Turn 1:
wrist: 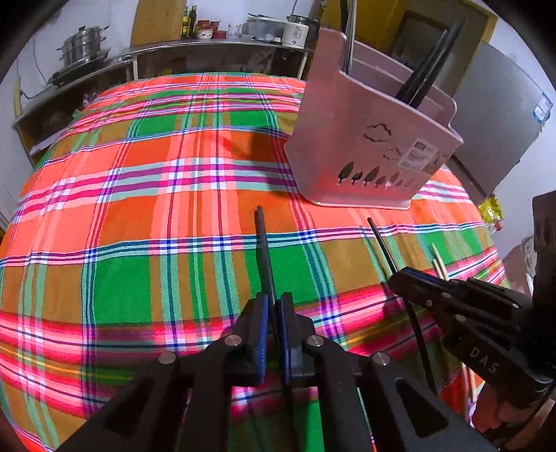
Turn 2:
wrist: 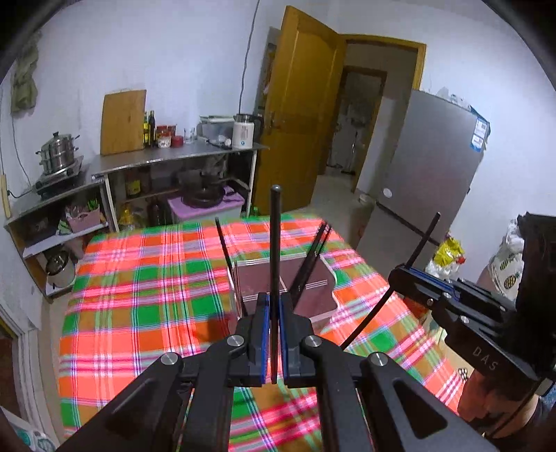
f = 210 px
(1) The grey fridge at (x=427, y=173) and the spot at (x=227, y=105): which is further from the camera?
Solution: That would be the spot at (x=227, y=105).
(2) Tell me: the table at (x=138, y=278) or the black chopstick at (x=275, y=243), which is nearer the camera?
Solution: The black chopstick is closer to the camera.
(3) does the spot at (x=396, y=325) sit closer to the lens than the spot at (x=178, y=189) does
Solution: Yes.
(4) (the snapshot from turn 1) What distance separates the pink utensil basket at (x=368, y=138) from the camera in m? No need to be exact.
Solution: Around 0.13 m.
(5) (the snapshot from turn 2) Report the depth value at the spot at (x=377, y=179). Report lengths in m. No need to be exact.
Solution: That's 2.72 m.
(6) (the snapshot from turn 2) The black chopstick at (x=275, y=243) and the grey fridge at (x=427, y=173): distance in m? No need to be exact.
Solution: I'd say 1.21 m.
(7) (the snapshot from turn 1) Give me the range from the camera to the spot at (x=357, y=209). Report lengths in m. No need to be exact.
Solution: Maybe 0.19 m.
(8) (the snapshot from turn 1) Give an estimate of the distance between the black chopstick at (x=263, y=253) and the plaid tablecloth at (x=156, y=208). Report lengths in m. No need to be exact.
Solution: Best guess: 0.09 m.
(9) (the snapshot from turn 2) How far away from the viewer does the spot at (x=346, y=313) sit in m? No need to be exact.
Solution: I'd say 0.41 m.
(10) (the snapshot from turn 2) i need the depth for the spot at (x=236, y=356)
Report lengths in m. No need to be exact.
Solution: Somewhere near 0.07 m.
